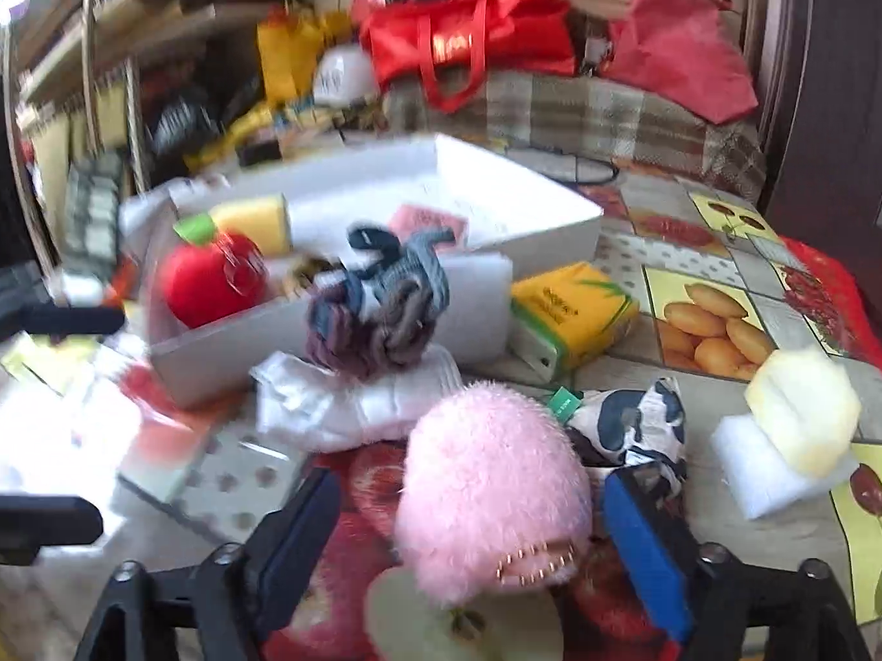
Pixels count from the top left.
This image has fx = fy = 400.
- Would the pink plush seen at x=495, y=480 go between two walls 8 cm apart? Reply YES or NO.
- YES.
- How far away from the viewer does the pink plush seen at x=495, y=480 sit?
- 10.6 cm.
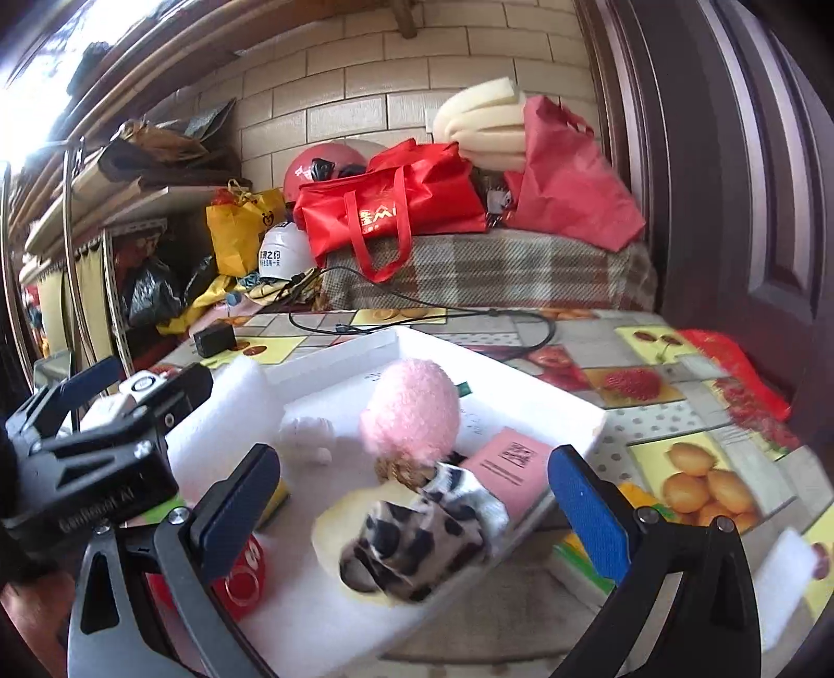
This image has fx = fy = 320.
- How far away from the viewer does the pink packet sit?
- 17.7 cm.
